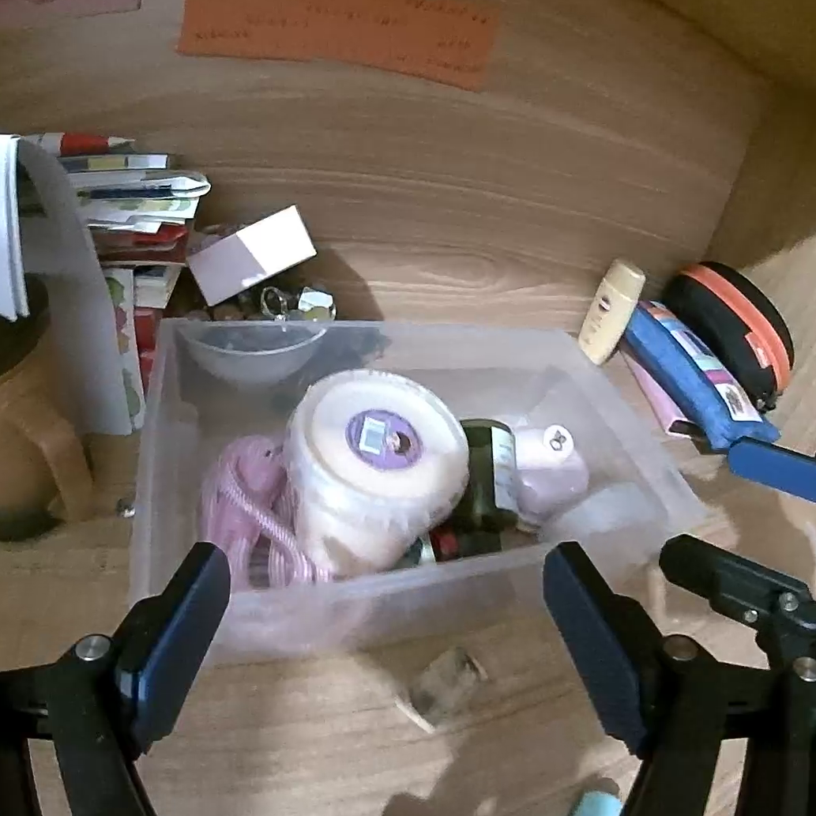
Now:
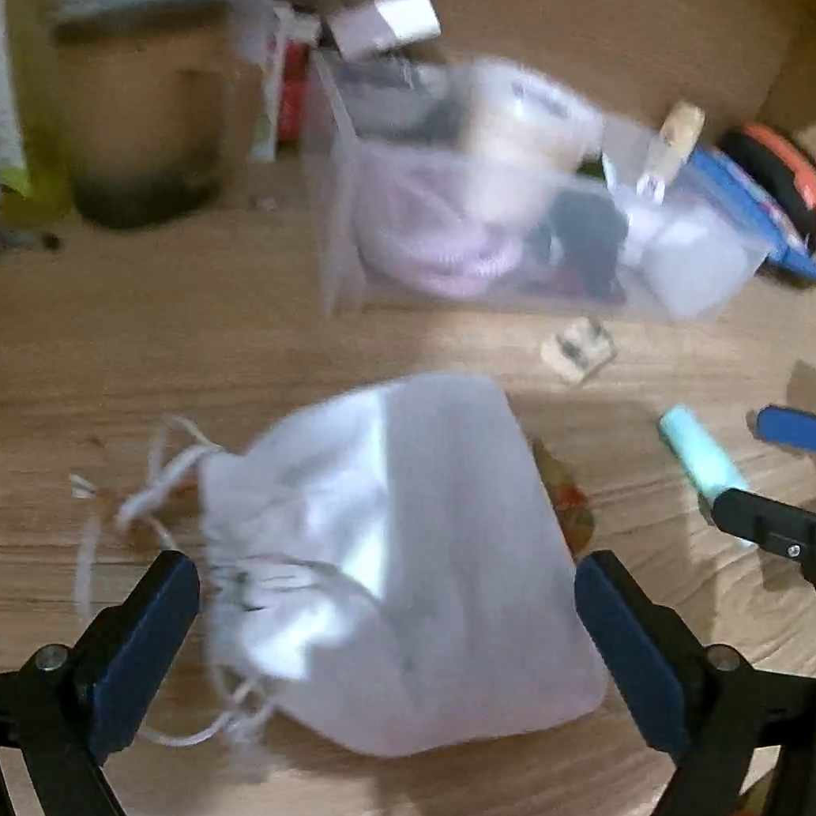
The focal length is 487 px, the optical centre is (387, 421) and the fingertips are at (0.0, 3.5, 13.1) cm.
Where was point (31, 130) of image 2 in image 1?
out of view
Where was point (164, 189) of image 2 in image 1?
[25, 515]
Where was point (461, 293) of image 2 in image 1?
[313, 646]
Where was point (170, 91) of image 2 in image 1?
out of view
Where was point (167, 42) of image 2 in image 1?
out of view
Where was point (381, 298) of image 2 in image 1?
[229, 660]
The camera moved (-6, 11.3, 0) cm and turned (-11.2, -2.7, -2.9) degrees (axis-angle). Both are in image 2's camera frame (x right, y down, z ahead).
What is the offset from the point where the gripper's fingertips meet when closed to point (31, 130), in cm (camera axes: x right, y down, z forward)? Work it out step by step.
In image 1: out of view, so can't triangulate
Depth by eye ≈ 16.6 cm
Right of the camera ≈ -18.4 cm
Down from the camera ≈ -15.0 cm
Offset = (right, down, depth) - fingertips = (-18.4, -15.0, 16.6) - (0.0, 3.5, 13.1) = (-18.4, -18.5, 3.5) cm
Between the fingers? no
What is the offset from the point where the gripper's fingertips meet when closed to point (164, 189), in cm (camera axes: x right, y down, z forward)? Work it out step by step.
In image 1: (25, 515)
Lens distortion: too large to triangulate
Depth by eye ≈ 20.1 cm
Right of the camera ≈ -10.9 cm
Down from the camera ≈ -11.4 cm
Offset = (right, down, depth) - fingertips = (-10.9, -11.4, 20.1) - (0.0, 3.5, 13.1) = (-10.9, -14.9, 7.0) cm
Between the fingers? no
